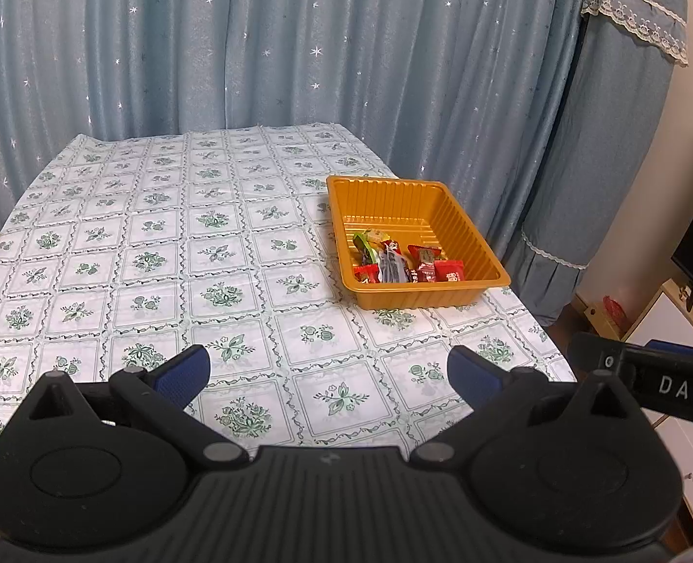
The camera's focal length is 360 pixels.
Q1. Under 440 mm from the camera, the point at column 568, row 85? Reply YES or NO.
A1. NO.

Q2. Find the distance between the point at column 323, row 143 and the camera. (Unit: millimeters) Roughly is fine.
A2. 844 mm.

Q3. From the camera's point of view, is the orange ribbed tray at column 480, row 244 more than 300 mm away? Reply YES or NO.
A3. YES.

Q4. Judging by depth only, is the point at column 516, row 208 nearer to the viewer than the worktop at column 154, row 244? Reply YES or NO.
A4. NO.

